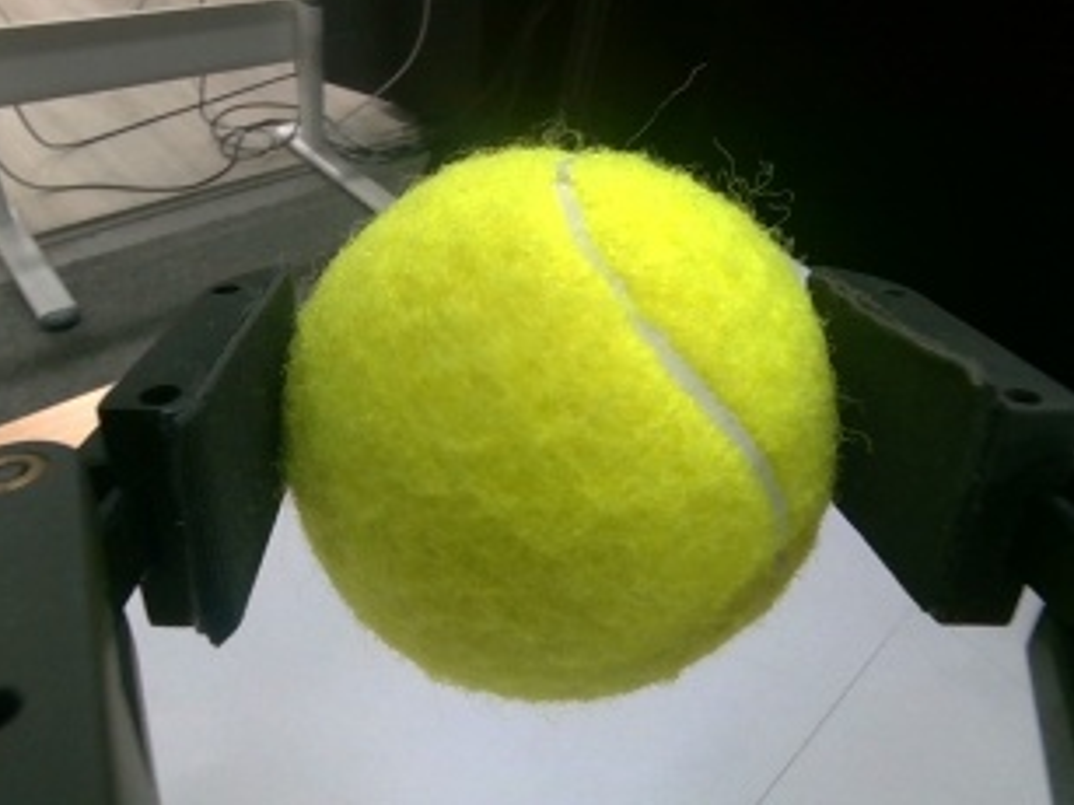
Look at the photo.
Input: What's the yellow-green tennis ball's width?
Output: About 2.6 inches.
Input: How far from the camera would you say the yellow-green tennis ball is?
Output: About 3.1 inches.
